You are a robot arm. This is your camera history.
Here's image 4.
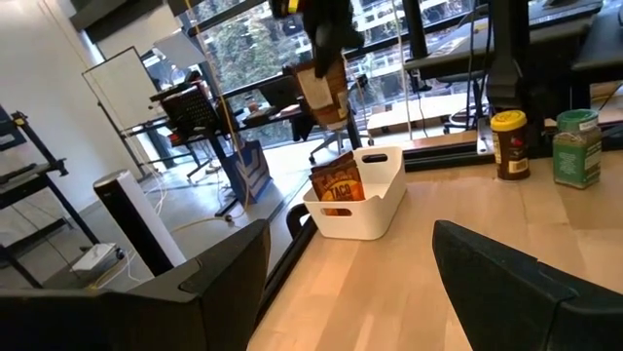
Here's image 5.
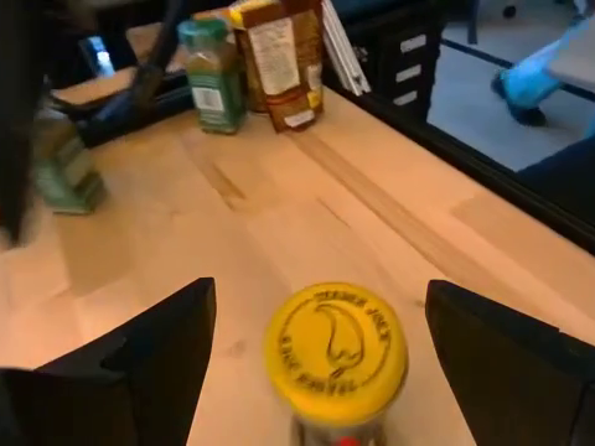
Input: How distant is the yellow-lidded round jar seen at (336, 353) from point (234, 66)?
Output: 34 cm
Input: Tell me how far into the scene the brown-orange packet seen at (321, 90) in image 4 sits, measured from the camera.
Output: 47 cm
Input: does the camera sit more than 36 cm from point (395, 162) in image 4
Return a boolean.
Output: true
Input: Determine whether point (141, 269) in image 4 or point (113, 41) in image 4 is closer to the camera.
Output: point (141, 269) in image 4
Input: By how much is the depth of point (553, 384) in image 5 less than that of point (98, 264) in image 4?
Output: 257 cm
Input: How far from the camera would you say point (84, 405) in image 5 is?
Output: 5 cm
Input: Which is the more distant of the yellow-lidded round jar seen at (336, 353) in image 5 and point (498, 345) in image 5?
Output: the yellow-lidded round jar seen at (336, 353) in image 5
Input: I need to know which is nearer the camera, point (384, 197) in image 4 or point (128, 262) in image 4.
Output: point (384, 197) in image 4
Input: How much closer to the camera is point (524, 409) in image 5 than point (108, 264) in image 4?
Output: 265 cm
